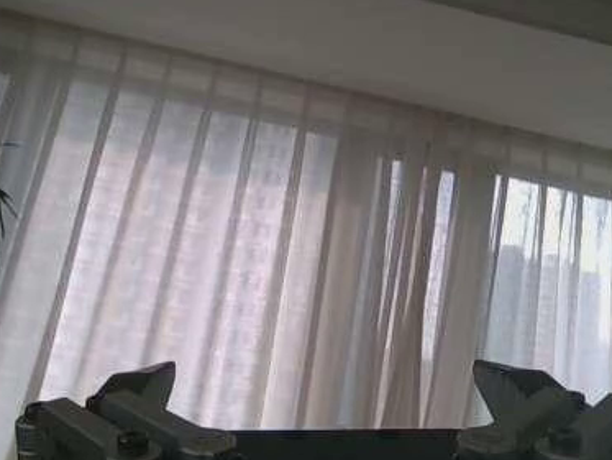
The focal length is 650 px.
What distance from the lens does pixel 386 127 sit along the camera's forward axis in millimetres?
2737

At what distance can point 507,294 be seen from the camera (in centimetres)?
267.5

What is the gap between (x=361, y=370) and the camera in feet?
8.140

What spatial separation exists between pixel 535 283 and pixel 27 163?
210.1cm

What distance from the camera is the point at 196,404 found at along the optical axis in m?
2.352

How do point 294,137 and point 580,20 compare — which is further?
point 294,137

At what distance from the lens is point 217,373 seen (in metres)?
2.391

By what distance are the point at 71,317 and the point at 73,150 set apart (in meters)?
0.652

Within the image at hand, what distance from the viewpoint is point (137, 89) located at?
2597 millimetres

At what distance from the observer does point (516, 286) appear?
268.9 cm

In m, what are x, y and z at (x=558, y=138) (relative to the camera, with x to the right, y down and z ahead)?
(1.123, -0.406, 2.888)

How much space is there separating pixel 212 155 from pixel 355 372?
101.6 cm

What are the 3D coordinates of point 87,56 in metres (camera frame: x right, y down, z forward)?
(-0.887, -0.704, 2.599)

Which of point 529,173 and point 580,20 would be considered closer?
point 580,20

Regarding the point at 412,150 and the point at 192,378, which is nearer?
the point at 192,378

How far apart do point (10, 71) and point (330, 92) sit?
4.254 feet

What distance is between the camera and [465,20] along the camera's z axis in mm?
1938

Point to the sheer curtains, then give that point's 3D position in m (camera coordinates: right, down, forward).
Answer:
(307,285), at (0.006, 0.213, 2.525)
